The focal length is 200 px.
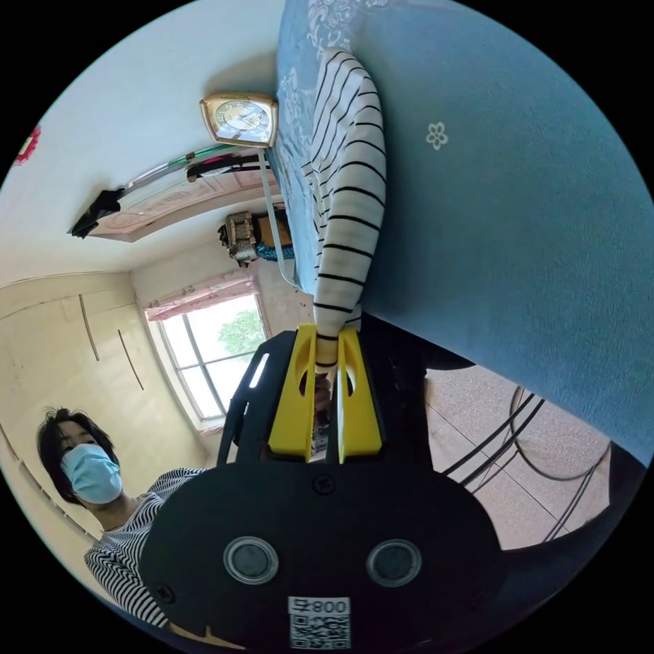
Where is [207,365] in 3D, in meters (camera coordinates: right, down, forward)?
(-3.056, 0.966, 4.467)

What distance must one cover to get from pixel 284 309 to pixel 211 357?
2249 mm

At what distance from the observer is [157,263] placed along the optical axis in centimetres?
341.3

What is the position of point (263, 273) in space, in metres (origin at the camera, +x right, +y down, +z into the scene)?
(-1.361, -1.156, 4.050)

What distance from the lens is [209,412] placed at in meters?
4.836

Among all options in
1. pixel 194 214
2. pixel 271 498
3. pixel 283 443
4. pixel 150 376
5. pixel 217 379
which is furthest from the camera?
pixel 217 379

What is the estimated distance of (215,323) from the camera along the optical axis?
4.207m

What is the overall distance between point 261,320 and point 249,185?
2.809 meters

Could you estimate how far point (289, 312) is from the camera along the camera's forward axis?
14.380 ft

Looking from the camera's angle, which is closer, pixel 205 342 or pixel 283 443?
pixel 283 443

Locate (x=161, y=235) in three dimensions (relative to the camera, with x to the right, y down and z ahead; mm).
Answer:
(-2789, -1571, 2429)

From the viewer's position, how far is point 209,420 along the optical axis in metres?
4.841

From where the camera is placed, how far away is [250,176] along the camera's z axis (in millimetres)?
2006

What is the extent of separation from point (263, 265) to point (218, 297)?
1.196 meters

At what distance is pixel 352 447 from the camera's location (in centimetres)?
5.9

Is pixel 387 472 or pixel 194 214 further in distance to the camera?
pixel 194 214

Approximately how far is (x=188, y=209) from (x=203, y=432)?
5.402 meters

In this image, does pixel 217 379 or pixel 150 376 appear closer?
pixel 150 376

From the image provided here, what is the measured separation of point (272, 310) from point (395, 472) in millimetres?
4455

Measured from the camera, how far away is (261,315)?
4285mm

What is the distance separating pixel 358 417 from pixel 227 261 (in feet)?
14.628

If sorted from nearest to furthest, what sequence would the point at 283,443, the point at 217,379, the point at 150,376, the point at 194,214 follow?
the point at 283,443 → the point at 194,214 → the point at 150,376 → the point at 217,379

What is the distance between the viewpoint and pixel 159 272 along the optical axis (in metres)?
3.484
